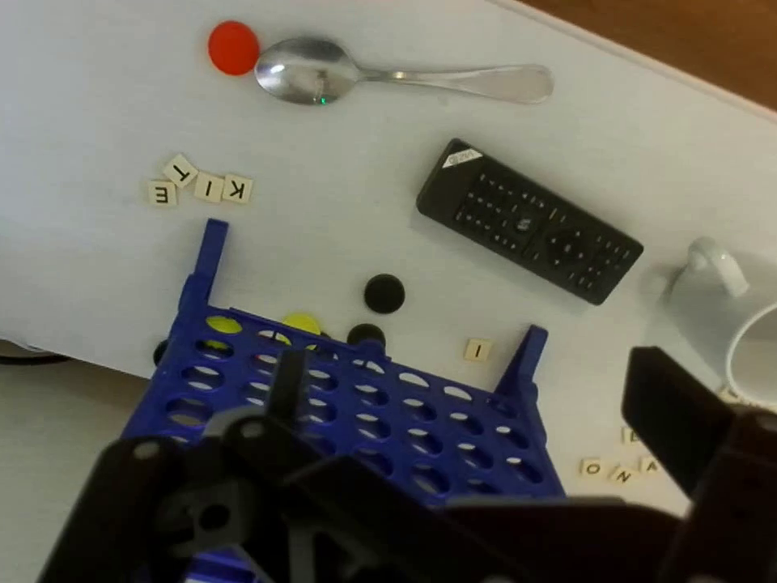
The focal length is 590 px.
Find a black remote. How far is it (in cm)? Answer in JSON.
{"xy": [528, 223], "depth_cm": 41.5}
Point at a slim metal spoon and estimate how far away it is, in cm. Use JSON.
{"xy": [310, 71], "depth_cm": 37.3}
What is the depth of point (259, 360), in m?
0.392
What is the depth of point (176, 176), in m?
0.422
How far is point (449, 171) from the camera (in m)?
0.402
